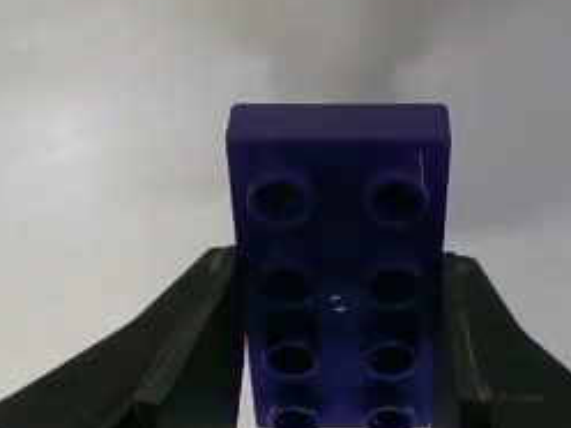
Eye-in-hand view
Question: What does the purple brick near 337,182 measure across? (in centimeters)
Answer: 2.9

